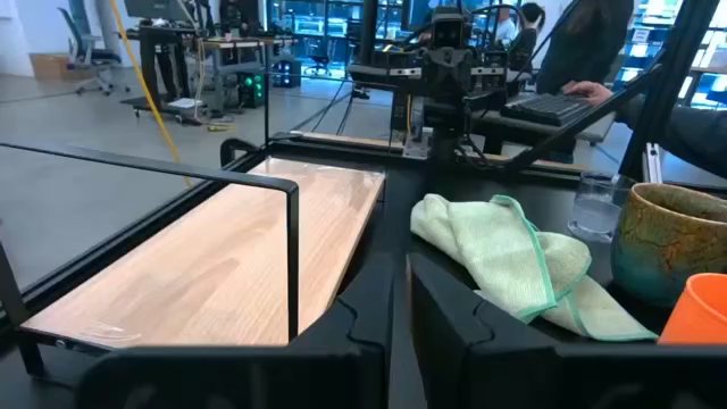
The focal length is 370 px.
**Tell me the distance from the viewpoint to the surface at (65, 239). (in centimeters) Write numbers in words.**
two hundred two centimetres

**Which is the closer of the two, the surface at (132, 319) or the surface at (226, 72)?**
the surface at (132, 319)

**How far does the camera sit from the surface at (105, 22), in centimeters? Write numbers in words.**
four hundred eighty-eight centimetres

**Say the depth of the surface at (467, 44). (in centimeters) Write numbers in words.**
fifty-eight centimetres

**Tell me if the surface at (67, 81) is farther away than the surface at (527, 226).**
yes

